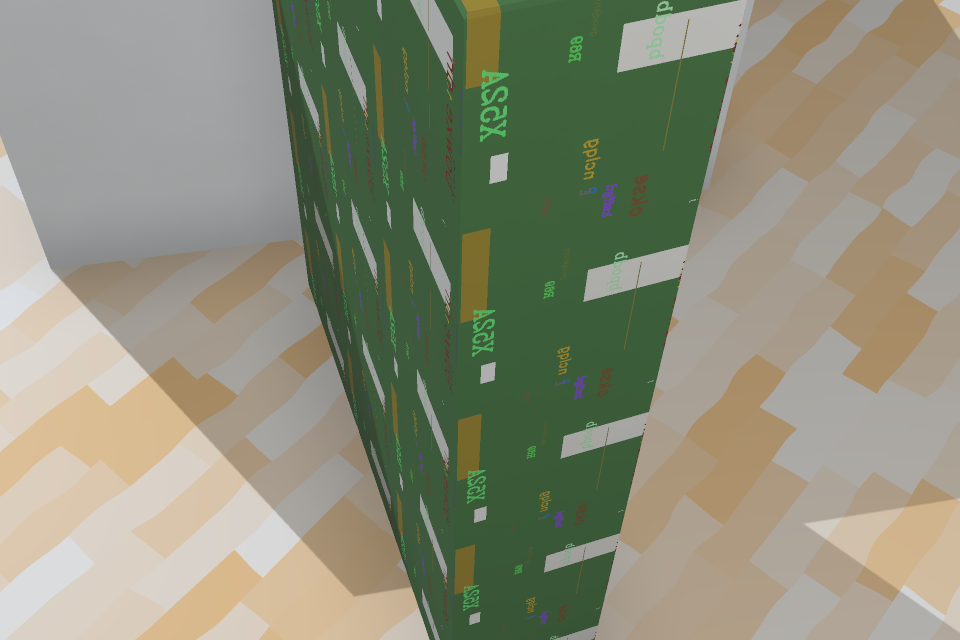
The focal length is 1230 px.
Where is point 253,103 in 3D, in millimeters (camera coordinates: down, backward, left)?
(-86, -487, 90)

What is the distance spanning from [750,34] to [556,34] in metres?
0.475

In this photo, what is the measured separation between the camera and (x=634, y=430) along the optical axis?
0.318 m

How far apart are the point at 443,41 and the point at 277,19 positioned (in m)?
0.220

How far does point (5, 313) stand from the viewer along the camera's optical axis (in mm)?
522

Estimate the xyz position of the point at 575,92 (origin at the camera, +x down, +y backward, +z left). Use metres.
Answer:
(-0.040, -0.217, -0.017)

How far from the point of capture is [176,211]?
1.722 feet

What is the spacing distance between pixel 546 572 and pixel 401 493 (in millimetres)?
66

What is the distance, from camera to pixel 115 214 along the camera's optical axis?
0.519 m

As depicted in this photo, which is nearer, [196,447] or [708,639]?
[708,639]

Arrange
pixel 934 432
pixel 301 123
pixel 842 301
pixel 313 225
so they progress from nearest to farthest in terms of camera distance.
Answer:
1. pixel 301 123
2. pixel 313 225
3. pixel 934 432
4. pixel 842 301

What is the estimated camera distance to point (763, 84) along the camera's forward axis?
62.6 cm

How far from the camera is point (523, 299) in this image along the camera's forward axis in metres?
0.258

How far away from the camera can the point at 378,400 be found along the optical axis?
409 mm

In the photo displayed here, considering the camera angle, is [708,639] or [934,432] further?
[934,432]

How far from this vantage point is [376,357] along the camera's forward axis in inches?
15.27

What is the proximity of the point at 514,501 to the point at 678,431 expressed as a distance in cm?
18.2

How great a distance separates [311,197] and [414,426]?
0.432ft

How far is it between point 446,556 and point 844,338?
247 millimetres

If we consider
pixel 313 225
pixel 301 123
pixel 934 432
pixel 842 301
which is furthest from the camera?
pixel 842 301

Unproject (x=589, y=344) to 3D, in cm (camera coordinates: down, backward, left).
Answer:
(0.6, -28.0, -2.5)

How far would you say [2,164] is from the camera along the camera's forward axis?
0.576 m
